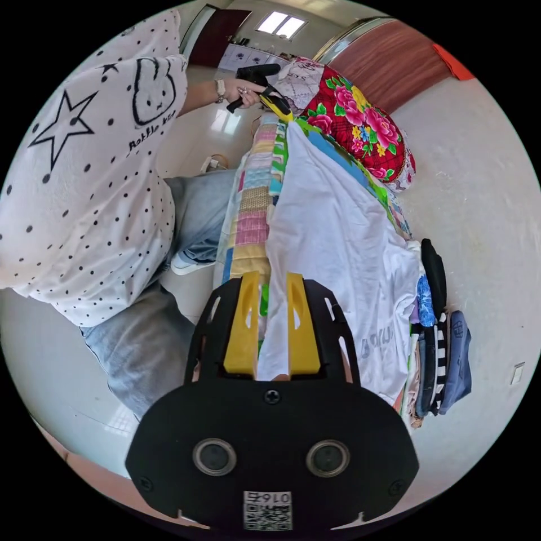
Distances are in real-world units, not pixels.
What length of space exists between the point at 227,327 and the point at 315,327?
0.044 m

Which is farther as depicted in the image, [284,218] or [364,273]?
[364,273]

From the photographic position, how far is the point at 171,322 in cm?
31.6

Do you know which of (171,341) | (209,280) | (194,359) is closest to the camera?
(194,359)

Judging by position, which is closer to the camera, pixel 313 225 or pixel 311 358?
pixel 311 358

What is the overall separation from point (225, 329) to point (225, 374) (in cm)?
2.2

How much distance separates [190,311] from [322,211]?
2.413ft

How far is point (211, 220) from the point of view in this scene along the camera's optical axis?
43.8cm

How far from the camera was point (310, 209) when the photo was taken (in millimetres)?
307

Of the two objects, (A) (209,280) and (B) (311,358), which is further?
(A) (209,280)

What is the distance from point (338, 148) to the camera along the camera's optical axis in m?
0.540

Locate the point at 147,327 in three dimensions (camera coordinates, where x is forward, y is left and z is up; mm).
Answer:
(251, 252, -106)

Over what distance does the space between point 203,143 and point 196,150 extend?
0.114 m

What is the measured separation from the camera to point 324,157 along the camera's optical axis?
414 mm

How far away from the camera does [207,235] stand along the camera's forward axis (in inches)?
18.54

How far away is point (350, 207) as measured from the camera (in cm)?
38.7

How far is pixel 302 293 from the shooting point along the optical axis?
9.4 cm

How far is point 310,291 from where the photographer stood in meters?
0.096

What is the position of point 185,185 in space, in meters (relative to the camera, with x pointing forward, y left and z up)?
(0.378, 0.253, 0.259)

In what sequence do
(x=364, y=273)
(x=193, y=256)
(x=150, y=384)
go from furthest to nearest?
(x=193, y=256) > (x=364, y=273) > (x=150, y=384)

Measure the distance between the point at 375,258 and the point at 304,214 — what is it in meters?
0.248

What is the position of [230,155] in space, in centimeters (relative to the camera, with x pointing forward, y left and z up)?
(98.6, 31.5, 90.6)

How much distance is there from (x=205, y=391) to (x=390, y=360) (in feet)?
1.639
